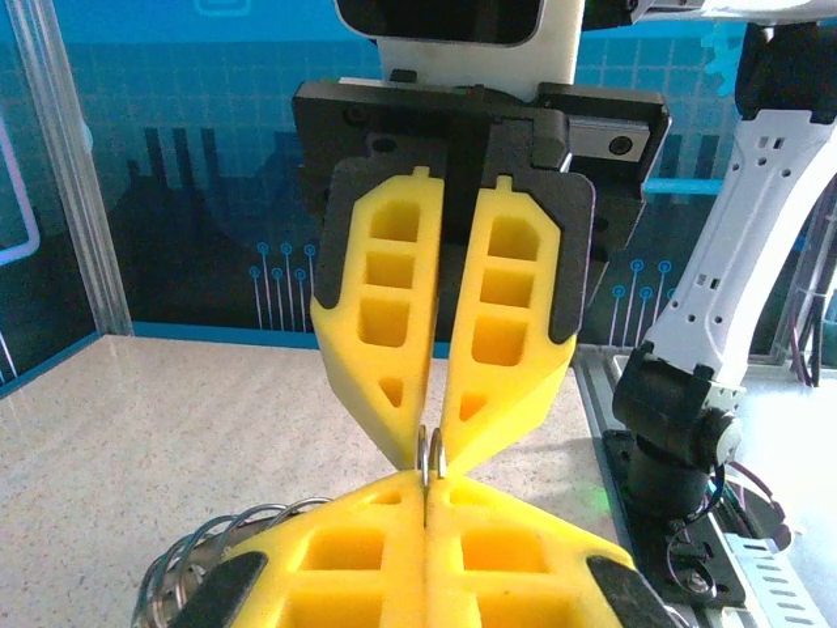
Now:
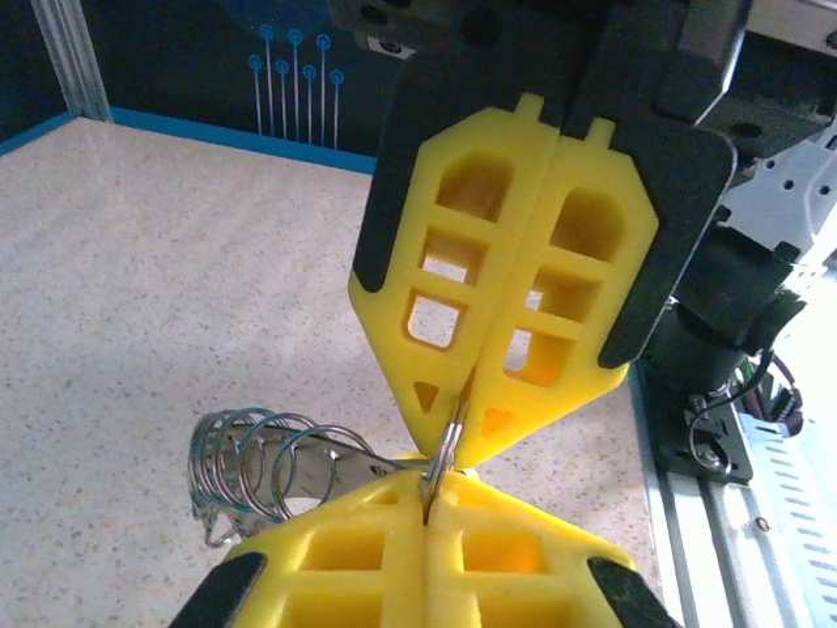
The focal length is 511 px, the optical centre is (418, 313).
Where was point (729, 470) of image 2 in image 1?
[717, 592]
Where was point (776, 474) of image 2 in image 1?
[771, 592]
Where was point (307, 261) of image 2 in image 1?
[304, 437]
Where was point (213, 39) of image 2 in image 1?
[219, 259]
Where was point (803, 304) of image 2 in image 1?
[730, 418]
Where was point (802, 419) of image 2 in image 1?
[789, 532]
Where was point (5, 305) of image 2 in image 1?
[29, 511]
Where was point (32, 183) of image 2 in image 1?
[61, 397]
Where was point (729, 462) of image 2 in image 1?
[715, 584]
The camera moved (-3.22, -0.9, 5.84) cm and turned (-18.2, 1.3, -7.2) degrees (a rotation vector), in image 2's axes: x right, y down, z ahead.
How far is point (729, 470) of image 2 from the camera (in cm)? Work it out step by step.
Match in image 1: (717, 592)
Lens distortion: small
Corrected for the turn = (717, 592) rotated by (18.2, -1.3, 7.2) degrees = (645, 434)
Shift in x = 645 − 729 = -84 px
Pixels from centre = 645 − 418 = 227 px
Depth = (focal length × move right − pixels from centre × move ahead) / shift = (511 × (-3.22) − 227 × 5.84) / (-84) = (-1645.42 − 1325.68) / (-84) = -2971.1 / (-84) = 35.4 cm
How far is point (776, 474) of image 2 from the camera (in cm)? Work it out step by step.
Match in image 1: (771, 592)
Lens distortion: small
Corrected for the turn = (771, 592) rotated by (18.2, -1.3, 7.2) degrees = (691, 439)
Shift in x = 691 − 776 = -85 px
Pixels from centre = 691 − 418 = 273 px
Depth = (focal length × move right − pixels from centre × move ahead) / shift = (511 × (-3.22) − 273 × 5.84) / (-85) = (-1645.42 − 1594.32) / (-85) = -3239.74 / (-85) = 38.1 cm
